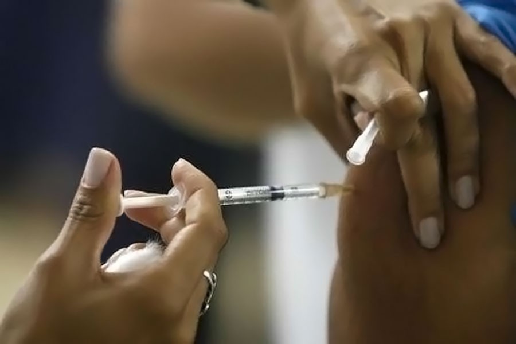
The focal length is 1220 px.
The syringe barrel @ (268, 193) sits 62 centimetres from the camera.
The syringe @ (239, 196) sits 60 centimetres from the camera.
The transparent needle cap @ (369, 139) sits 56 centimetres from the camera.
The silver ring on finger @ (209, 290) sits 53 centimetres from the camera.
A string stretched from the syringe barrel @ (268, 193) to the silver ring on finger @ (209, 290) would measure 10 centimetres.
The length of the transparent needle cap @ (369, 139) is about 5 centimetres.
